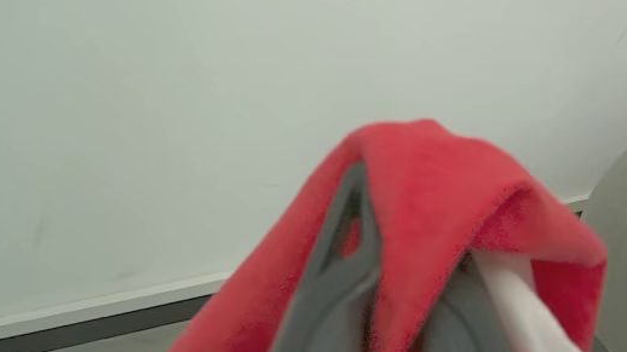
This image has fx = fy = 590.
Q1. how far is the spot at x=139, y=19 from the spot at x=114, y=198 in real life
A1. approx 22.8 cm

Q2. What's the depth to the spot at x=114, y=198?
A2. 74.7 cm from the camera.

Q3. Of the two, the spot at x=172, y=9 and the spot at x=191, y=167, which one is farther back?
A3. The spot at x=191, y=167 is farther.

Q4. What's the depth of the spot at x=139, y=19 in this frame?
A4. 64.1 cm.

